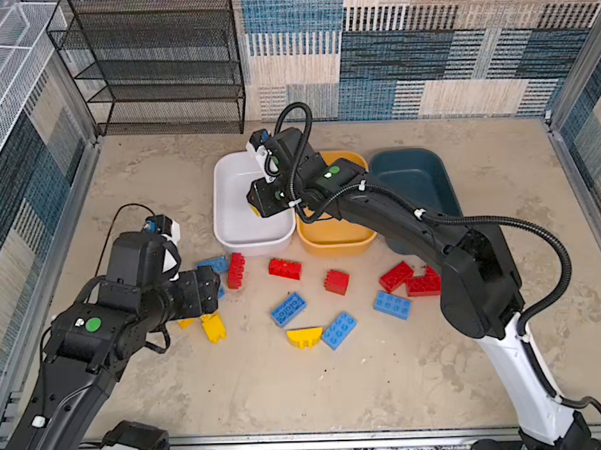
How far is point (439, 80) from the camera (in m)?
1.185
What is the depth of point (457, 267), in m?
0.554
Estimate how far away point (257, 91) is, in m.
1.188
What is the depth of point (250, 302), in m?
0.935
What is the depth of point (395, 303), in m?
0.916
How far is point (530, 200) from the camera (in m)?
1.084
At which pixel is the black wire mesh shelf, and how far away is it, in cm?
(143, 61), 112.2 cm
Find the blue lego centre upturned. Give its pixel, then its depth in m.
(290, 308), 0.908 m
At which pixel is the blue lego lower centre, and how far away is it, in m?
(342, 326), 0.887 m
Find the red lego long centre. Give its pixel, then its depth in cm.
(277, 267), 95.2 cm
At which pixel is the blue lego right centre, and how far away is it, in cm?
(389, 304), 91.3 cm
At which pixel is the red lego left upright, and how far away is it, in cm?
(238, 261), 96.8 cm
